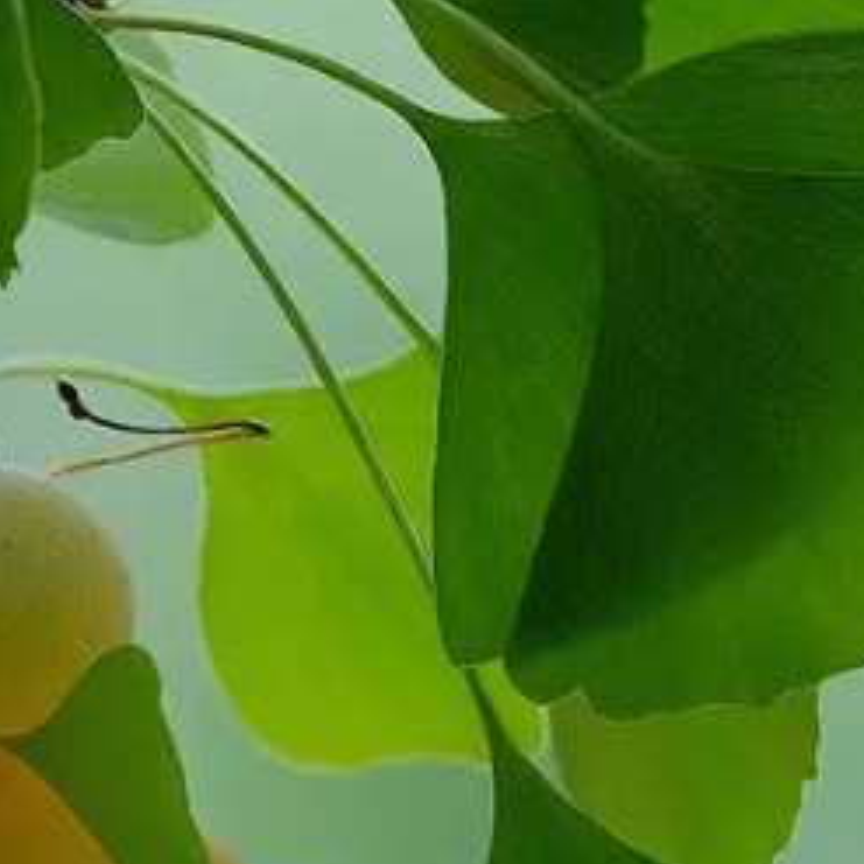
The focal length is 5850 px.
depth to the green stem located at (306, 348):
520 mm
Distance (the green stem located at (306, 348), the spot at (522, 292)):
29 mm
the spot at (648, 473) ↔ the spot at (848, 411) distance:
17 mm
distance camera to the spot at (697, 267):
477 mm
